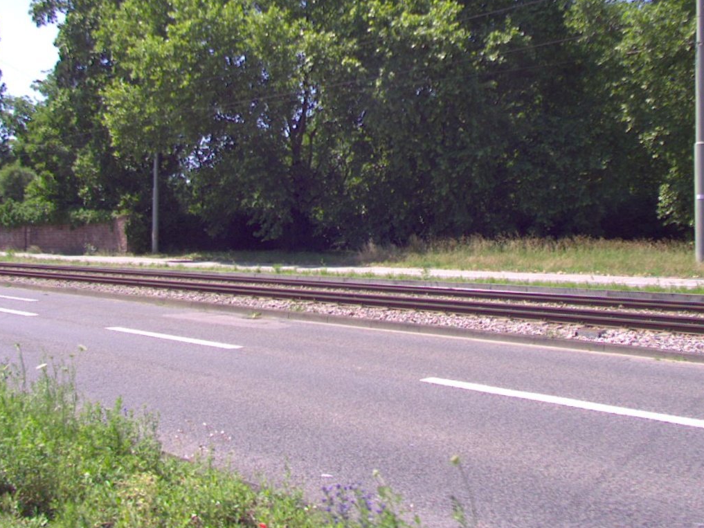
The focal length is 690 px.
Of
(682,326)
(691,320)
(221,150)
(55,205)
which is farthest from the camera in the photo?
(55,205)

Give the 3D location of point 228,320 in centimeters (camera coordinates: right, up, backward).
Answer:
(-232, -102, -1301)

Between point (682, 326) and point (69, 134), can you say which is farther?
point (69, 134)

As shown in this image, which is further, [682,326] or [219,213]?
[219,213]

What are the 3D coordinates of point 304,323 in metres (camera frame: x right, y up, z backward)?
(-0.87, -1.05, -12.64)

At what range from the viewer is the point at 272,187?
32.5 m

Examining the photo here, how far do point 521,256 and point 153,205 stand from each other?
24368mm

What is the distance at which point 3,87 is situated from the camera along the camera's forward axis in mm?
58921

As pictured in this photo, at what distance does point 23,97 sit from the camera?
65.5 meters

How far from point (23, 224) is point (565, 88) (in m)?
36.7

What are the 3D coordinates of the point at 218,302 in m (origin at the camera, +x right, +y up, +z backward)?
(-3.05, -0.85, -15.64)

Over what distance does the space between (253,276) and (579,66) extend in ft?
73.9

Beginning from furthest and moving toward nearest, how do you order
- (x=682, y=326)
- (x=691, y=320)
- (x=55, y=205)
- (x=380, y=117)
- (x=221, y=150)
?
(x=55, y=205) > (x=221, y=150) > (x=380, y=117) > (x=691, y=320) > (x=682, y=326)

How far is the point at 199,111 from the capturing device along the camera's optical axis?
34.3m

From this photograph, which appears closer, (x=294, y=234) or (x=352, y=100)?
(x=352, y=100)

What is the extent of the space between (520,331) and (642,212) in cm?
2971

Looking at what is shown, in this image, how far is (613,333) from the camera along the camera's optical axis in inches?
414

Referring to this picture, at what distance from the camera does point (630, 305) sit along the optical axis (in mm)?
14017

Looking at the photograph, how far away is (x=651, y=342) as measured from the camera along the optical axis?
32.0 feet

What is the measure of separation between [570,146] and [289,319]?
72.5 feet

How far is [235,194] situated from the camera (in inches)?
1414

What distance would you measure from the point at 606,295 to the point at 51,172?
38.8m

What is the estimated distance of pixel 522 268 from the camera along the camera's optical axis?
906 inches
